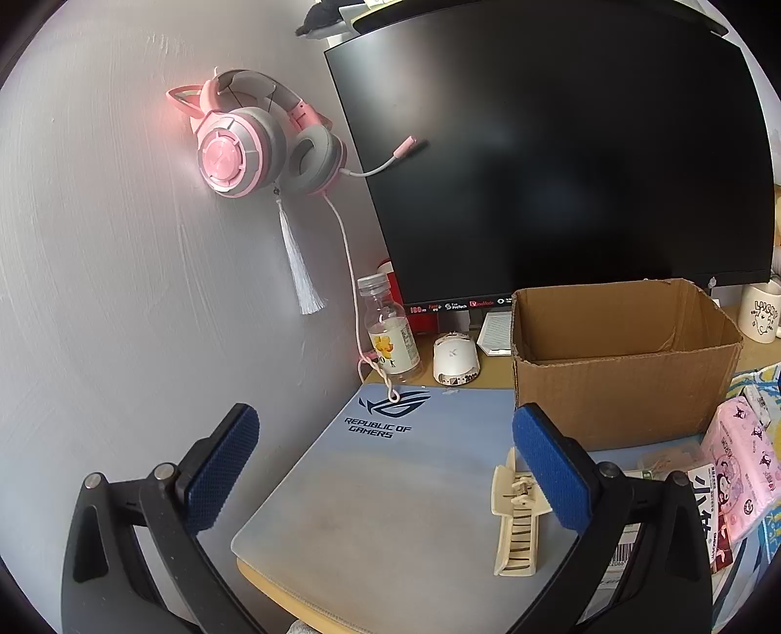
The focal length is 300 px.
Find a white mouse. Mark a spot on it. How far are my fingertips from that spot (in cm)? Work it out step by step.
Where the fingertips would meet: at (385, 398), depth ≈ 13.1 cm
White mouse: at (454, 359), depth ≈ 38.3 cm
Ahead = object depth - fingertip depth = 38.3 - 13.1 = 25.2 cm
Right of the fingertips ≈ 9.0 cm
Down from the fingertips ≈ 1.6 cm
Total distance = √(ahead² + right² + down²) = √(25.2² + 9.0² + 1.6²) = 26.8 cm
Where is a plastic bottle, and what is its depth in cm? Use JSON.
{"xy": [390, 332], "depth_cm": 38.7}
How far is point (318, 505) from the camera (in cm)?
24.5
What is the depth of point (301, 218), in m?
0.390
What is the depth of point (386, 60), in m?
0.238
